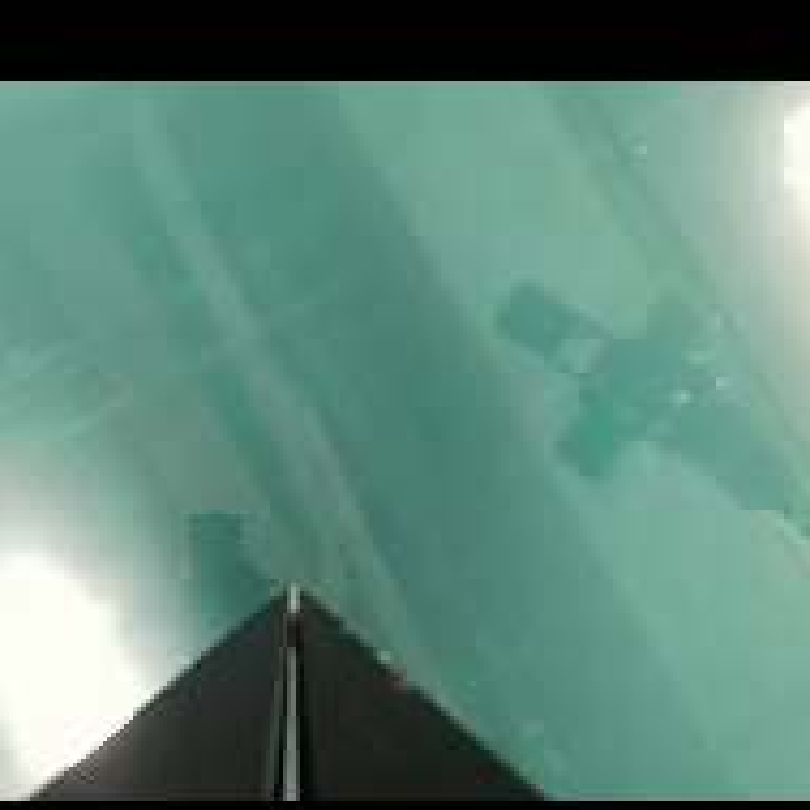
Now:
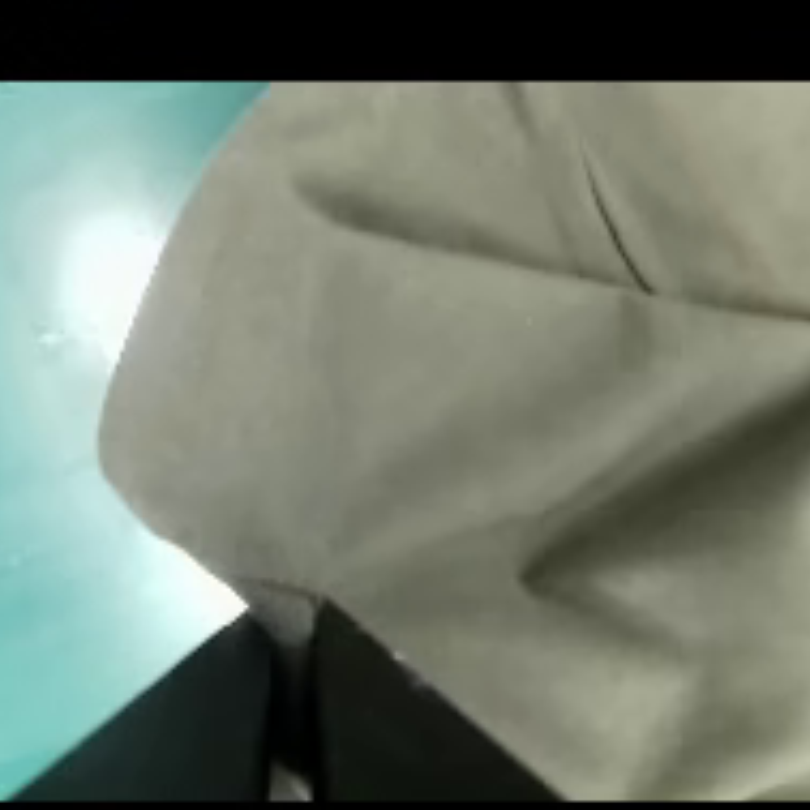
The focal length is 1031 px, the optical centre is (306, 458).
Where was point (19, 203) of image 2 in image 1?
out of view
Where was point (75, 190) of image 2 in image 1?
out of view
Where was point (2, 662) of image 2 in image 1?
out of view
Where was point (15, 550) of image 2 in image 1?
out of view
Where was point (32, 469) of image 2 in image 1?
out of view
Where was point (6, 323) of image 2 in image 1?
out of view
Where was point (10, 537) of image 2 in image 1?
out of view
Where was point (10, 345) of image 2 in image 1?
out of view
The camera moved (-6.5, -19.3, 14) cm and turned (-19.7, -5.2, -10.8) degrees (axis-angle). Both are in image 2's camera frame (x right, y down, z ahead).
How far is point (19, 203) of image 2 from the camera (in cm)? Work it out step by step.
Match in image 1: out of view, so can't triangulate
Estimated depth ~ 22.4 cm
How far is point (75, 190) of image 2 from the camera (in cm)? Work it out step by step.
Match in image 1: out of view, so can't triangulate
Estimated depth ~ 22.3 cm
